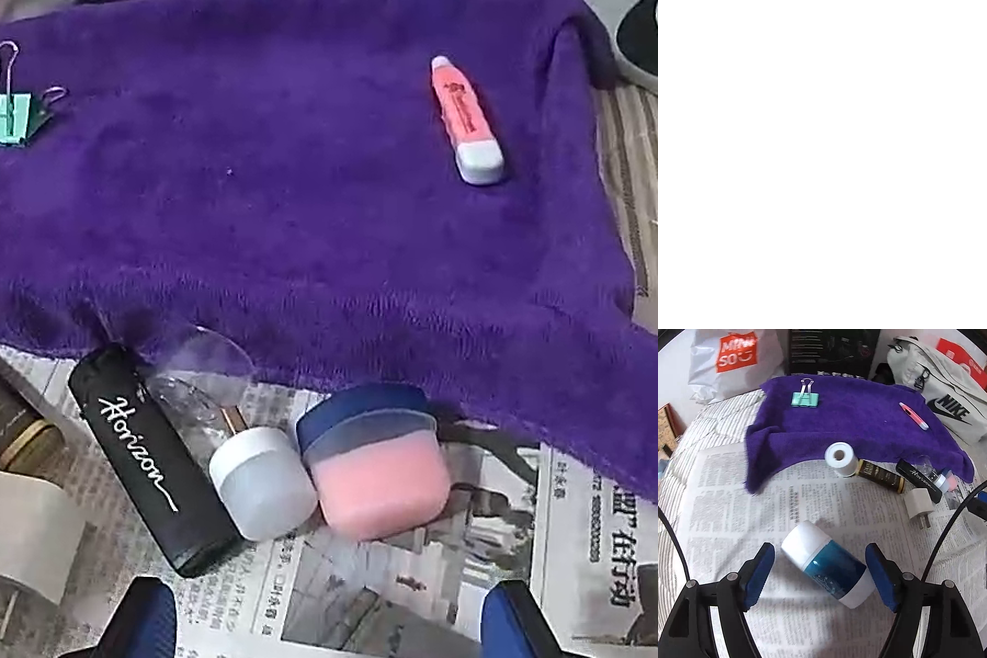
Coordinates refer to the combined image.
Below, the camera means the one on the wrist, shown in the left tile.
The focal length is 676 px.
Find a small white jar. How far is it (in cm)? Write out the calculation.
Position in the image: (261, 488)
Opposite edges: (237, 433), (287, 535)
Size in pixels = √((287 − 237)² + (535 − 433)²) = 114 px
Real size ≈ 2.9 cm
Distance = focal length × real size / size in pixels = 676 × 2.9 / 114 = 17.2 cm
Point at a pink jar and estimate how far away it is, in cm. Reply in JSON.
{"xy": [382, 471], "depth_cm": 16.6}
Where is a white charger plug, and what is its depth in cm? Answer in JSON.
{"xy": [20, 542], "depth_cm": 15.8}
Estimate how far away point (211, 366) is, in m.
0.199
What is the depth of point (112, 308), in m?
0.188
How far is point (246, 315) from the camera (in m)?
0.178
